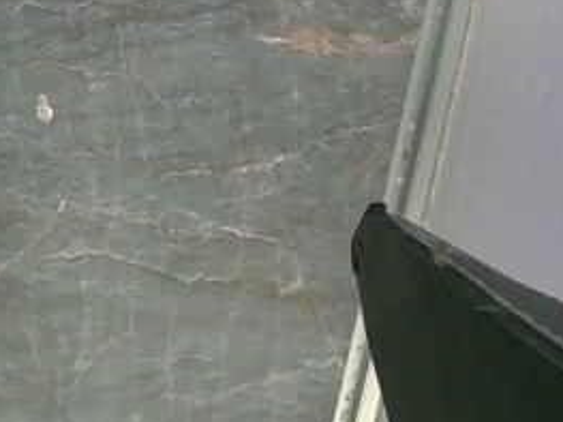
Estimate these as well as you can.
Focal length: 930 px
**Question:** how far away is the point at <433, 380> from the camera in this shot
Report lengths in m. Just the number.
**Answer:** 0.12

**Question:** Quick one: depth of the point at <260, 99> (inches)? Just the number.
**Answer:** 15

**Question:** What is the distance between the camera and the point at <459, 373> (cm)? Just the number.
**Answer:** 12

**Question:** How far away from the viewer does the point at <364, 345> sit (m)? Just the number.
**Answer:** 0.41

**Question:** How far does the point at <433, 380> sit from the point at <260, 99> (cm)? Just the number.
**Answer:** 27

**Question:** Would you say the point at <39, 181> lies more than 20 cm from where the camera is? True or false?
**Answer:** True

